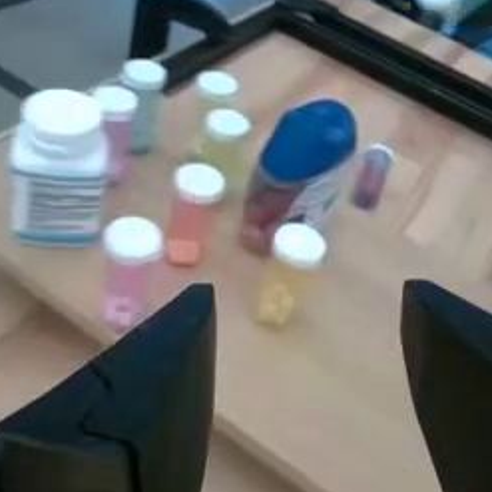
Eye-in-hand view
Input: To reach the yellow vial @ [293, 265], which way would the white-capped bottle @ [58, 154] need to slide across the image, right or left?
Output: right
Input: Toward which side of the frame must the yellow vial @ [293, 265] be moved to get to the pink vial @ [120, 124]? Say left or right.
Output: left
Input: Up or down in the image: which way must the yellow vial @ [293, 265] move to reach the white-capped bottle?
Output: up
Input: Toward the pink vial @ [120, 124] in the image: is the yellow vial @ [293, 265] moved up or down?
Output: up
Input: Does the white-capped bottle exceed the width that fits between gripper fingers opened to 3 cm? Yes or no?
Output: yes
